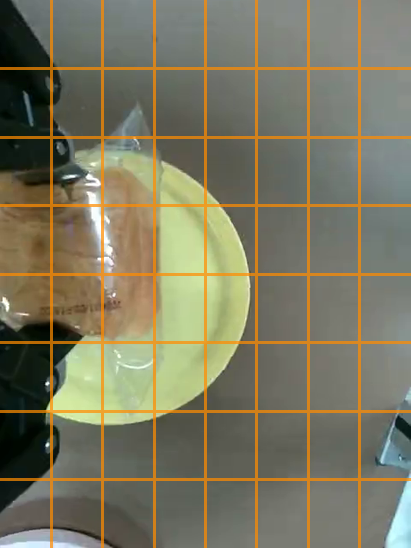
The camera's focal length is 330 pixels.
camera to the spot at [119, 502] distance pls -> 26.6 centimetres
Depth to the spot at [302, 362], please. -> 27.0 centimetres
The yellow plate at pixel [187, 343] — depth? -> 24.7 centimetres
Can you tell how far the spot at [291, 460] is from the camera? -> 28.1 centimetres
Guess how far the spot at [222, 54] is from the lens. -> 23.0 centimetres
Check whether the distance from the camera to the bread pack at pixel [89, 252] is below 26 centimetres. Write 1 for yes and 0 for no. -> 1
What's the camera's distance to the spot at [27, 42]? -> 8.9 centimetres
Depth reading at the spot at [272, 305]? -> 26.0 centimetres
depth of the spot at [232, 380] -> 26.4 centimetres
